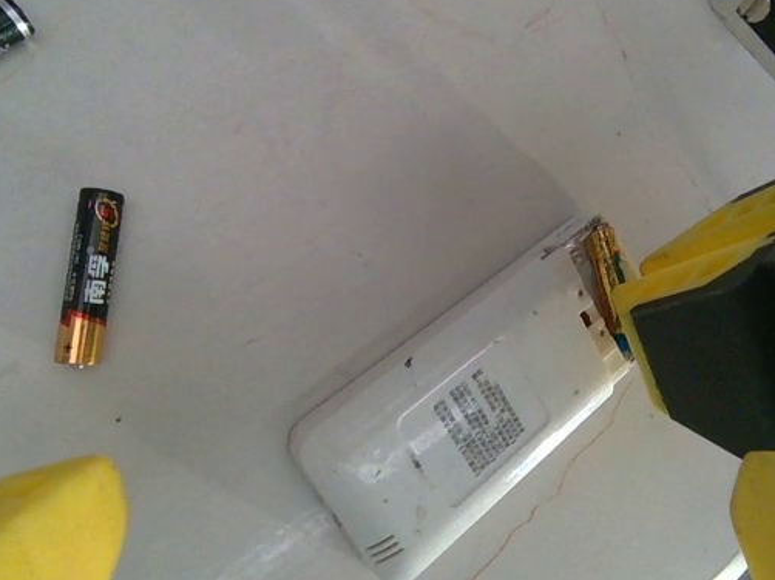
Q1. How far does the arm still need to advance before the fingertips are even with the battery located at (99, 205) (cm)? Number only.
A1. 6.8

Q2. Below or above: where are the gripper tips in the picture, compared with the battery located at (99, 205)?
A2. below

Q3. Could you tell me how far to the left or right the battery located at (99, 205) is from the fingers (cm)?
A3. left 7.9

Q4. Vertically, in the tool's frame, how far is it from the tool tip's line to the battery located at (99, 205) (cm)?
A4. up 2.0

